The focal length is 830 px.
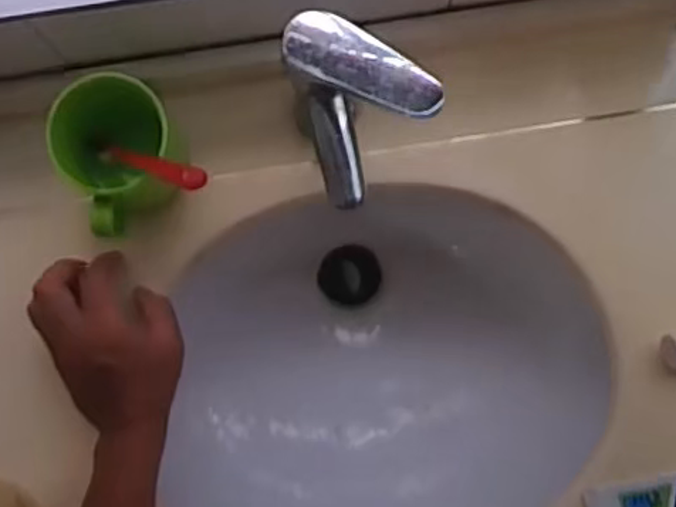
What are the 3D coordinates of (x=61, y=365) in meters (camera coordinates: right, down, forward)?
(-0.204, 0.083, 0.626)

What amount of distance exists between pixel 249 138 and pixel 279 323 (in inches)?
7.82

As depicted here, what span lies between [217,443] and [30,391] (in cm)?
17.9

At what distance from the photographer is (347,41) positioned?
514 mm

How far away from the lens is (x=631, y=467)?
0.65m

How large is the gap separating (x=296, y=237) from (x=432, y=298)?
0.496 ft

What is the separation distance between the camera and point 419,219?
2.750 ft

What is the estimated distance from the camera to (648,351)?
0.65 m

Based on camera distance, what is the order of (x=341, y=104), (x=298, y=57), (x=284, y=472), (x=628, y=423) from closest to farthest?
(x=298, y=57) < (x=341, y=104) < (x=628, y=423) < (x=284, y=472)

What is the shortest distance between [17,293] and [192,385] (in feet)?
0.58

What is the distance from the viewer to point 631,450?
647mm

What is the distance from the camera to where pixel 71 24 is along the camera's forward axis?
2.096 feet

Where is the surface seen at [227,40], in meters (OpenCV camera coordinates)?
(-0.090, -0.175, 0.702)

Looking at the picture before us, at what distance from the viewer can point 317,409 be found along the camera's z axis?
0.81m

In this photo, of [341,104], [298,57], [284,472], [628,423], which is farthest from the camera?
[284,472]

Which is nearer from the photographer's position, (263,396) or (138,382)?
(138,382)

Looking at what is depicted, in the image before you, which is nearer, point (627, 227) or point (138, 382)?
point (138, 382)

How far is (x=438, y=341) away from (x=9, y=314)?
1.301ft

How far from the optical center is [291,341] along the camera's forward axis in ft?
2.70

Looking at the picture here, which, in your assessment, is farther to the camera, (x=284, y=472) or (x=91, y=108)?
(x=284, y=472)

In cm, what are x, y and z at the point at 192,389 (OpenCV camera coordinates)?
(-13.4, 12.6, 77.4)

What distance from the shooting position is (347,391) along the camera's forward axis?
0.82 metres

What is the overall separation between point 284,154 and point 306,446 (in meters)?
0.28
